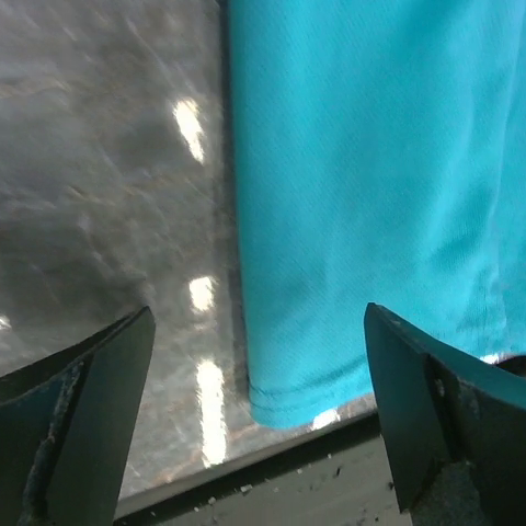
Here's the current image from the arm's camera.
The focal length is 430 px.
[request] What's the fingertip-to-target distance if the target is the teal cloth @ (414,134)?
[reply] About 0.089 m.
